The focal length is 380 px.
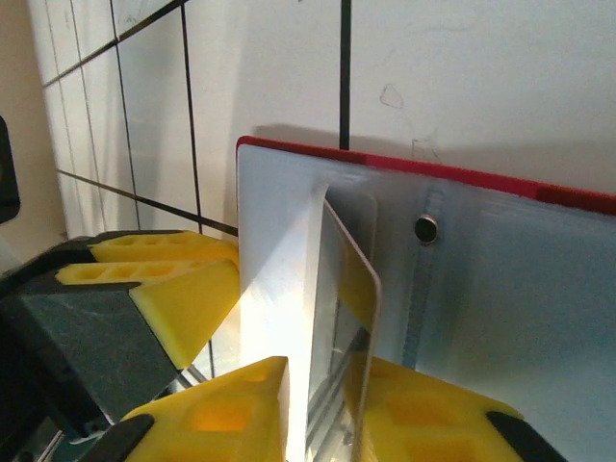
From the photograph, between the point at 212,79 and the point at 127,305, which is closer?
the point at 127,305

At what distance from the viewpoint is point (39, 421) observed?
0.456ft

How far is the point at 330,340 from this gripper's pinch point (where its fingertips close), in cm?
1.6

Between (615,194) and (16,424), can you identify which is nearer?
(615,194)

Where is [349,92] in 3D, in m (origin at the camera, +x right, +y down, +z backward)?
(0.012, -0.039, -0.105)

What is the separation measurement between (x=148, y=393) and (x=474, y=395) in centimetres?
11.2

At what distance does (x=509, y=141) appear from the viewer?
0.08 metres

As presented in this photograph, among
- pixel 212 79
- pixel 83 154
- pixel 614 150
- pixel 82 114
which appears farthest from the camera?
pixel 83 154

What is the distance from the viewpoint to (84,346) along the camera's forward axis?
126 mm

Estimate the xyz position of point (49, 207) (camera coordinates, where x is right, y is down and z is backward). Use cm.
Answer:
(-37.0, -4.0, -53.9)

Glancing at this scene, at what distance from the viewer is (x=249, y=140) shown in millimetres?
145

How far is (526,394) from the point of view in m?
0.08

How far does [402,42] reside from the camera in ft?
0.30

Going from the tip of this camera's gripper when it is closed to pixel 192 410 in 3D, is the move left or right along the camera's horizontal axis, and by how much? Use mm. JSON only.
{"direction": "left", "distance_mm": 23}

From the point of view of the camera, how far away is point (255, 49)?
13.3 centimetres

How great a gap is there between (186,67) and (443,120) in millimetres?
134

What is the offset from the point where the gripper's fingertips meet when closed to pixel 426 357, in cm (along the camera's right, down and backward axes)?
(2.8, -0.4, -0.2)

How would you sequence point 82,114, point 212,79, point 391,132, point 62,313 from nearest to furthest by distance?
point 391,132 < point 62,313 < point 212,79 < point 82,114

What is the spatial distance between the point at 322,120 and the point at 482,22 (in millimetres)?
50

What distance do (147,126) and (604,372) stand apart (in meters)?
0.23

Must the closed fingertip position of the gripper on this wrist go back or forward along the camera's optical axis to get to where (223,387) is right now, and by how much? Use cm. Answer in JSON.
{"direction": "back", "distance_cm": 1.9}

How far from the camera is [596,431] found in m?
0.07

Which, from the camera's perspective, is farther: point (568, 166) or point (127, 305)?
point (127, 305)

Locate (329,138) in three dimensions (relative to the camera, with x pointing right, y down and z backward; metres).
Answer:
(0.007, -0.029, -0.114)

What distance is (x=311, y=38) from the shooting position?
0.11 metres

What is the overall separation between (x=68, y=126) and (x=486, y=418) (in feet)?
1.49

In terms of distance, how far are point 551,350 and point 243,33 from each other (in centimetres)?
13.5
